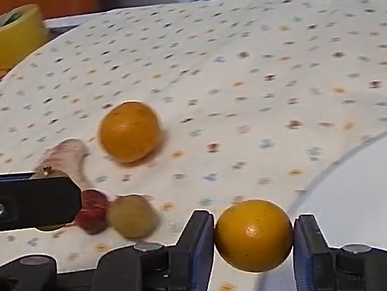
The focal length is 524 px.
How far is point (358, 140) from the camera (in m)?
0.31
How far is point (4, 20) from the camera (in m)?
0.61
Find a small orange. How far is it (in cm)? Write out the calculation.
Position in the image: (251, 235)
Opposite edges: (253, 200), (253, 273)
Span in the image = 273 − 200 = 73 px
True span ≈ 2.0 cm
Depth = focal length × true span / span in the image = 524 × 2.0 / 73 = 14.4 cm
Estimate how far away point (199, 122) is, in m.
0.38
